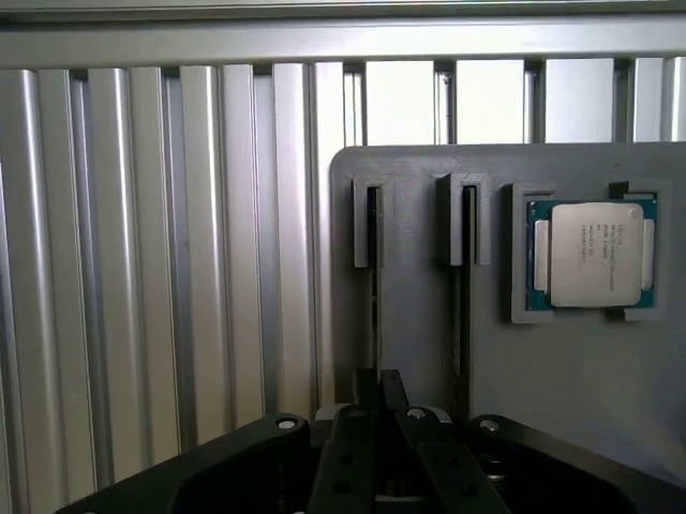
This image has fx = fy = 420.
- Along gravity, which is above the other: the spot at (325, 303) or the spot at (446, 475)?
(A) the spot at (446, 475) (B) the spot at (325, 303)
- (A)
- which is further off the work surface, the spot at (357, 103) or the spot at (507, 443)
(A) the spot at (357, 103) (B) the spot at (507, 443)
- (B)
